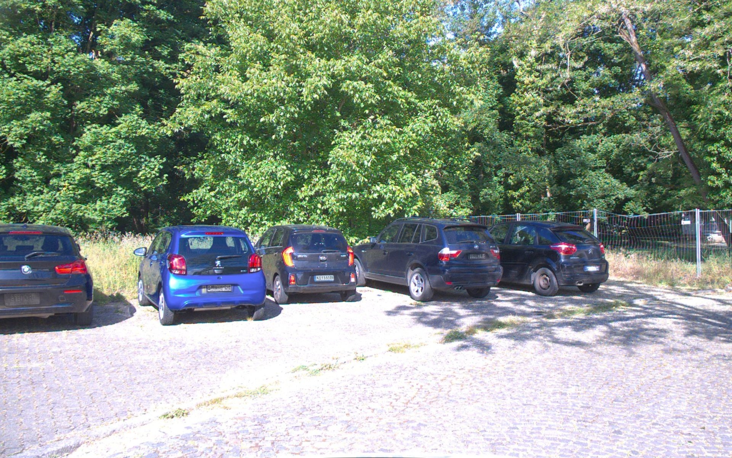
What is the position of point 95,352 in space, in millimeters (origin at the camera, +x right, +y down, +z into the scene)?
(-3348, 1458, 7443)

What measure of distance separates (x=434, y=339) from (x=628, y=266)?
1254 cm

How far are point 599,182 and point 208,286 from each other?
103 ft

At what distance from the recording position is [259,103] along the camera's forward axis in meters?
18.8

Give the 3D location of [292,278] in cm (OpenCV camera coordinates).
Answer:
(-144, 93, 1121)

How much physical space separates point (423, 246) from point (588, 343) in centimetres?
512

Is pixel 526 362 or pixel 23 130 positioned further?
pixel 23 130

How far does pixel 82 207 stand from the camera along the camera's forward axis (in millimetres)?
19540

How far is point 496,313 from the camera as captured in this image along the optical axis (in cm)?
1126

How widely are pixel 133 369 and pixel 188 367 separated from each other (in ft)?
1.84

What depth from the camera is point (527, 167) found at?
3389 centimetres

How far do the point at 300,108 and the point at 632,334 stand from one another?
12842 mm

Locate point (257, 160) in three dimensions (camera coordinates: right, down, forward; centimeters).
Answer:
(-383, -207, 2061)

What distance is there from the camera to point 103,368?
6.62 m

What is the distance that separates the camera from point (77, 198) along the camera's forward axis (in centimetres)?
2081

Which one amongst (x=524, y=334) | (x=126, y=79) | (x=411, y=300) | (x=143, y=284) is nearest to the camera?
(x=524, y=334)

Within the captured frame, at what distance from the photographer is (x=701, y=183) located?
830 inches

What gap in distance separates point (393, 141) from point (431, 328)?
35.9 feet

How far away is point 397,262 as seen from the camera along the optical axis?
44.9 ft

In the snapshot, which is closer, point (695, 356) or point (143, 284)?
point (695, 356)

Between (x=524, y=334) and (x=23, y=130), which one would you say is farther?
(x=23, y=130)

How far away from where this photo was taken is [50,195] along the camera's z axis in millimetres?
19185

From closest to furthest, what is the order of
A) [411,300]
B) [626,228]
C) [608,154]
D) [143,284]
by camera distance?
[143,284], [411,300], [608,154], [626,228]
